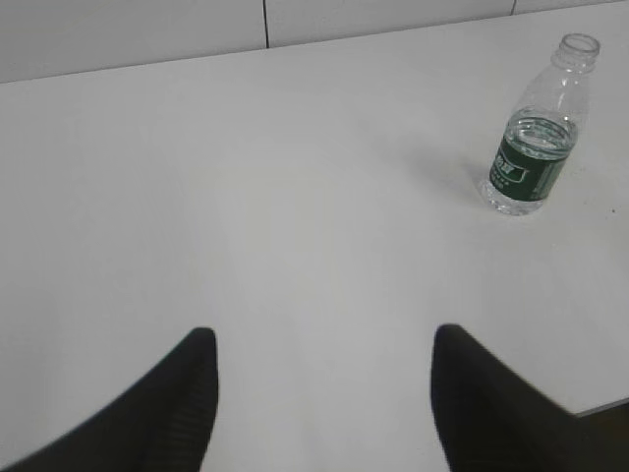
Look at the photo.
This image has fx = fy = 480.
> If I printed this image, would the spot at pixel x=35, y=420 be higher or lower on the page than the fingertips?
lower
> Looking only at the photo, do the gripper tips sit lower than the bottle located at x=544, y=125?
yes
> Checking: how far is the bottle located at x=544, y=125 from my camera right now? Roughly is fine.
42 centimeters
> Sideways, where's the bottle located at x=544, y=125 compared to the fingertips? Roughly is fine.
20 centimeters to the right
